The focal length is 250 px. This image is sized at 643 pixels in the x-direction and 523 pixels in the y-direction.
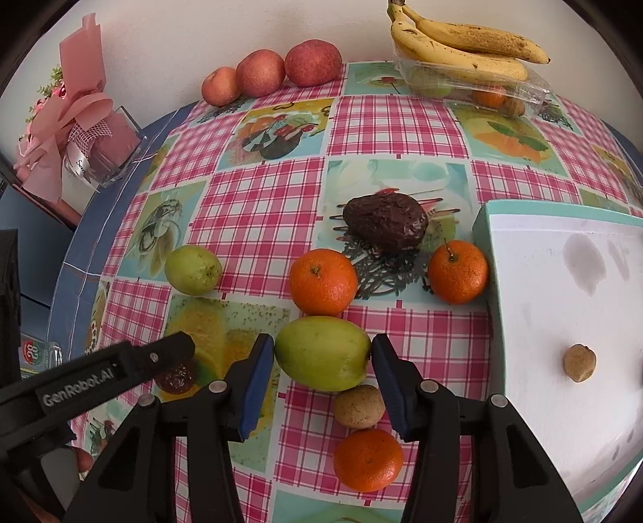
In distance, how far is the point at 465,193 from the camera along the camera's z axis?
6.02 inches

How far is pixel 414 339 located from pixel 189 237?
203 millimetres

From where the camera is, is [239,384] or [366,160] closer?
[239,384]

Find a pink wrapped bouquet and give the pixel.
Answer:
[76,121]

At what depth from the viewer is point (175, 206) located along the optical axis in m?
0.227

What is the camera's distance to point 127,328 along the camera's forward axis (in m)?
0.188

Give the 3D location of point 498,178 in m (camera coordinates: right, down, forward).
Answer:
(0.143, -0.079, 0.148)

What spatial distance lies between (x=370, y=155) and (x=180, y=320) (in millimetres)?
204

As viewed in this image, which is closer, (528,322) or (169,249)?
(528,322)

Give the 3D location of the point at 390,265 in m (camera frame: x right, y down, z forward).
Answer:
(0.044, -0.007, 0.152)

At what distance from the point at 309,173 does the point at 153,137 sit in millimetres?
409

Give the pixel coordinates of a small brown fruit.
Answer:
(579, 363)

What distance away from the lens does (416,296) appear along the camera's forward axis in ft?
0.459

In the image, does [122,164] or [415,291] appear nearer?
[415,291]

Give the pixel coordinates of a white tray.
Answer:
(563, 306)

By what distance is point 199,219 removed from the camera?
0.680 ft

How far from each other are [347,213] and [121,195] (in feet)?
1.280

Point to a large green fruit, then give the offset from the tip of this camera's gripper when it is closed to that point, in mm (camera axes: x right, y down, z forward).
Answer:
[322,353], offset (0, -2, -23)

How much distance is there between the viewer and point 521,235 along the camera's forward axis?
129 millimetres

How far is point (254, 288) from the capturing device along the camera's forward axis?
0.168m

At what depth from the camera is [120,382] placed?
0.068 metres
